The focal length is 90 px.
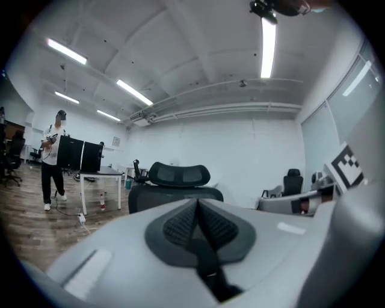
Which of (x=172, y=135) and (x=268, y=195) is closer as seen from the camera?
(x=268, y=195)

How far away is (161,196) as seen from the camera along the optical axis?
0.46 metres

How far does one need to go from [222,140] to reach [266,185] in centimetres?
179.0

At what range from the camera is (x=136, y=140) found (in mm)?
4717

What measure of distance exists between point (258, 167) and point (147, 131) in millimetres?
5062

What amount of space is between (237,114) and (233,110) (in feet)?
1.56

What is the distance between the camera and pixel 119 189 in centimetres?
148.4

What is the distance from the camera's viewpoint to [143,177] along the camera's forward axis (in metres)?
3.10

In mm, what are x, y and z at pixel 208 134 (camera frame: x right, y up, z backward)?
(480, 641, -2969)

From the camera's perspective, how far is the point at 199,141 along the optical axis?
120.06 inches

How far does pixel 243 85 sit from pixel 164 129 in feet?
11.08

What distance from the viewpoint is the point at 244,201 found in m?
2.11

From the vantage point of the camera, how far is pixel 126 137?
5.20 meters

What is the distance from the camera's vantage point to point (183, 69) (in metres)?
2.14

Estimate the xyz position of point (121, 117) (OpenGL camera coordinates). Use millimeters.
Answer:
(-4089, 1993, -4102)

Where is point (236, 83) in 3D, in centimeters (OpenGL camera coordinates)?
(126.9, 211.0, -219.9)

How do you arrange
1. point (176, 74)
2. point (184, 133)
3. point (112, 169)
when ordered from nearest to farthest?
point (112, 169)
point (176, 74)
point (184, 133)

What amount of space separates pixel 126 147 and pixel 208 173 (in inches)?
257.45

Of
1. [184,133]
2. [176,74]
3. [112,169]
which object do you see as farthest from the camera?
[184,133]

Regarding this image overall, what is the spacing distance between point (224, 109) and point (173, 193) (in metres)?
2.57

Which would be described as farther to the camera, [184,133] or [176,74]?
[184,133]

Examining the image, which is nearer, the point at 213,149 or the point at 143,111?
the point at 213,149

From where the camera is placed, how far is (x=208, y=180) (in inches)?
21.47
